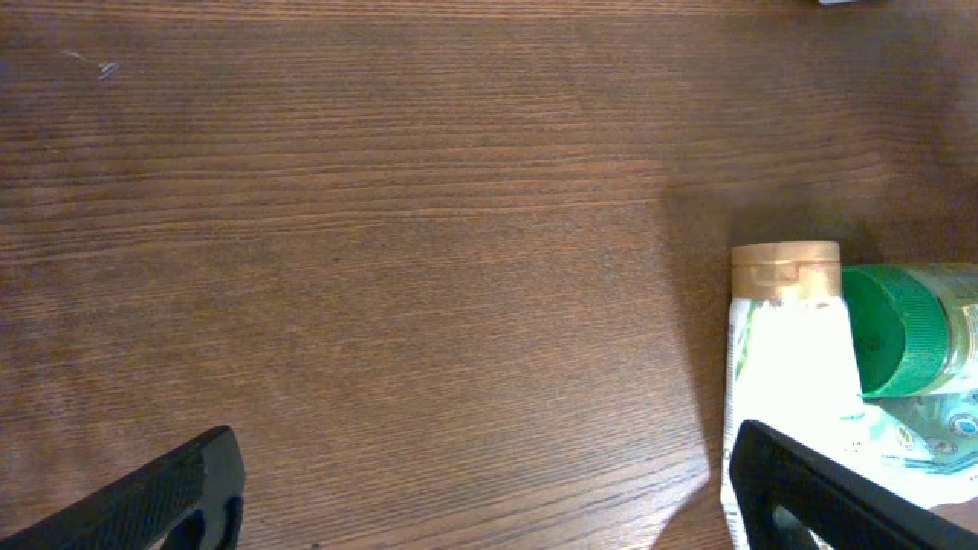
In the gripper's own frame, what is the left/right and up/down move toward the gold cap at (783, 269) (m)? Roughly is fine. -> Right 0.14 m, down 0.03 m
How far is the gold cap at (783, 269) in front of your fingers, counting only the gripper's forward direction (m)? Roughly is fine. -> 0.14 m
